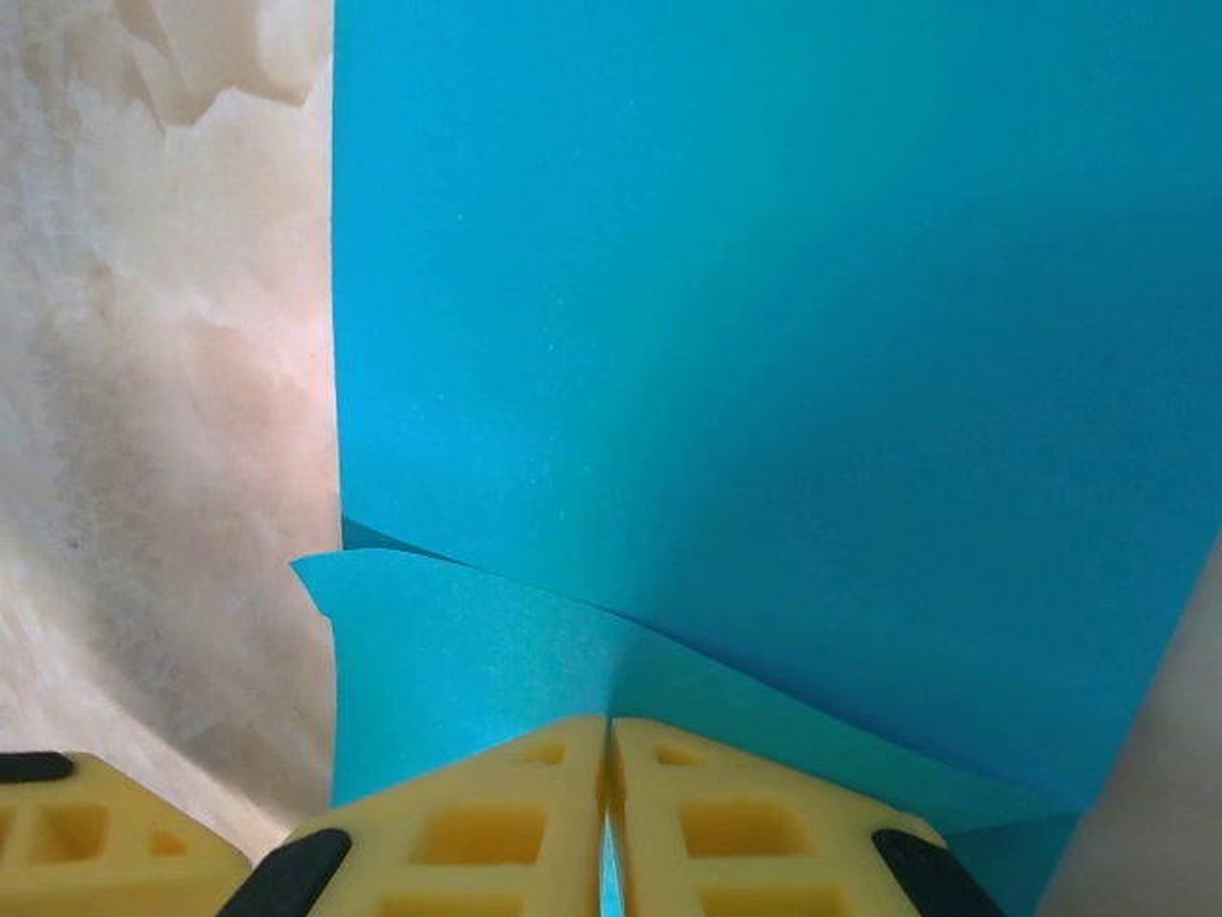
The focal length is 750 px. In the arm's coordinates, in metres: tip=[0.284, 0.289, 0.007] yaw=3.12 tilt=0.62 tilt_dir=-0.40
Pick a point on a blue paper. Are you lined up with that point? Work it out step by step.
Blue paper: pixel (778, 329)
Going straight down, the gripper lands at: (616, 750)
Offset right in the image ≈ 0.019 m
Offset up in the image ≈ 0.051 m
Image right, in the arm's axes = (cos(yaw), sin(yaw)) = (cos(3.12), sin(3.12)) = (-1.000, 0.022)
Image up, in the arm's axes = (-sin(yaw), cos(yaw)) = (-0.022, -1.000)
Move = offset right * image right + offset up * image up = 0.019 * (-1.000, 0.022) + 0.051 * (-0.022, -1.000) = (-0.020, -0.051) m
Goal = tip + move = (0.284, 0.289) + (-0.020, -0.051) = (0.264, 0.238) m
Distance to move = sqrt((-0.020)^2 + (-0.051)^2) = 0.055 m
Lined up (within 0.02 m)? 0.055 >= 0.02, so no
